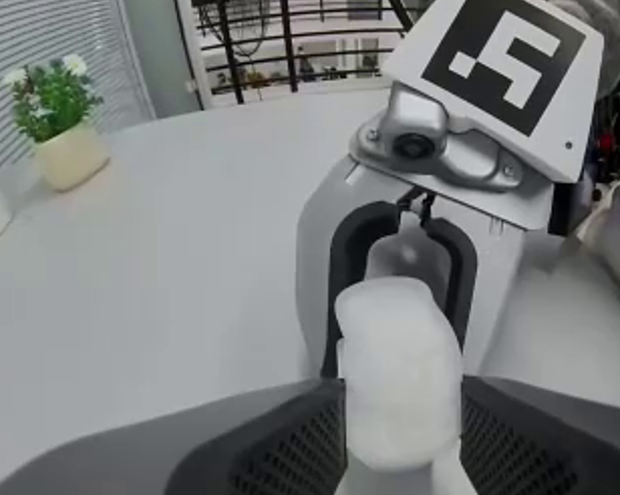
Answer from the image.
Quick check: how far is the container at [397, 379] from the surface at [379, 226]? 0.076m.
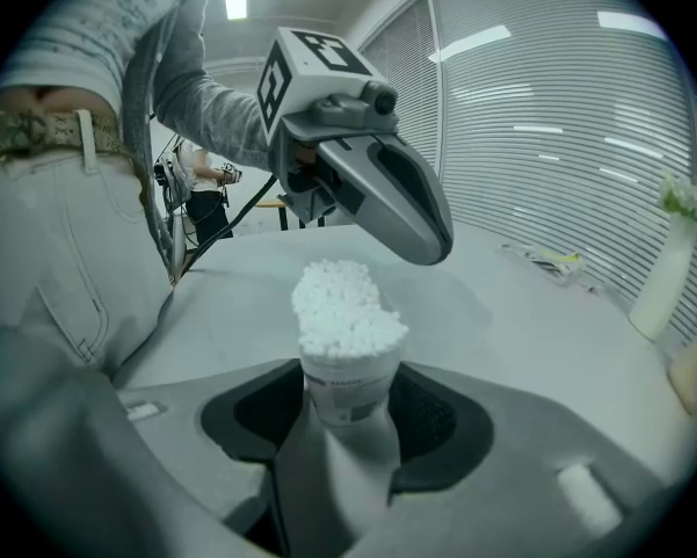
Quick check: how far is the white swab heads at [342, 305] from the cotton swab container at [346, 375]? 0.036m.
